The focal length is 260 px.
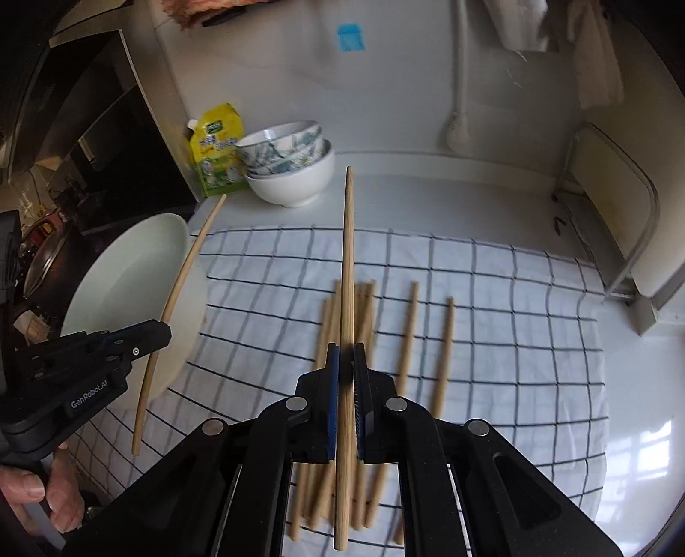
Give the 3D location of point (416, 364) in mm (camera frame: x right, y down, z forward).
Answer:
(65, 65, 225)

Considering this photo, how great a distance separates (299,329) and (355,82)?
0.350 metres

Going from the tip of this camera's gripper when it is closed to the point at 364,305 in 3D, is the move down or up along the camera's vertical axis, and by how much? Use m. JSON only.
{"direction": "up", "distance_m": 0.023}

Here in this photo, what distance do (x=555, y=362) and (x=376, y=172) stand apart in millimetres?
380

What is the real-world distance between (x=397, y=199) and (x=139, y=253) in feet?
1.435

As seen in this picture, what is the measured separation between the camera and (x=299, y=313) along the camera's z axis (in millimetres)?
274

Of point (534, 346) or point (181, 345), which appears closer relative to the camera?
point (534, 346)

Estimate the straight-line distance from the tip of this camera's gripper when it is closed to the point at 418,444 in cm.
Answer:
7.3

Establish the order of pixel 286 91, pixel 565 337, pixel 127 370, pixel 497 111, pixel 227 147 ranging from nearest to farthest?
pixel 127 370 < pixel 565 337 < pixel 497 111 < pixel 286 91 < pixel 227 147

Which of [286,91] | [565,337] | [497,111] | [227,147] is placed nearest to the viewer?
[565,337]

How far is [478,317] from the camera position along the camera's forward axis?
0.240 meters

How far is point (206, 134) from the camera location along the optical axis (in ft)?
1.250

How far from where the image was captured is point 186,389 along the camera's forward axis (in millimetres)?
238

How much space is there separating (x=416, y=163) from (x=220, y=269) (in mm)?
339

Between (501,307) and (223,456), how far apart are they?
0.272m

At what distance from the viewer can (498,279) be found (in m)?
0.246

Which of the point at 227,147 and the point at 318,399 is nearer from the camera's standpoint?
the point at 318,399

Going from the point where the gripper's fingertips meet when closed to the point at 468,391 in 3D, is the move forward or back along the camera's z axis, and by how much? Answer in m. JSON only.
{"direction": "forward", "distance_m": 0.072}

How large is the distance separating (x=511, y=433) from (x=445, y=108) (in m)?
0.411

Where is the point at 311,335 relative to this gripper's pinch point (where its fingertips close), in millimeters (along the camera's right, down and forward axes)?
(-33, 6, 127)

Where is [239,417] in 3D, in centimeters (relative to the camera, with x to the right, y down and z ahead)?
(-9.8, 11.9, 21.5)

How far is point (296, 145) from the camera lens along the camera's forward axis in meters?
0.285

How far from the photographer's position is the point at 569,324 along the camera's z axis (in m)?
0.209

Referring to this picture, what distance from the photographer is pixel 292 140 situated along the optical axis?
0.277m

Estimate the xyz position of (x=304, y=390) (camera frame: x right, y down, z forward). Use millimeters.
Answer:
(-14, 34, 87)

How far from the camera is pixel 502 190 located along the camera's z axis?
0.353 m

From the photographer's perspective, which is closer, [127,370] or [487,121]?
[127,370]
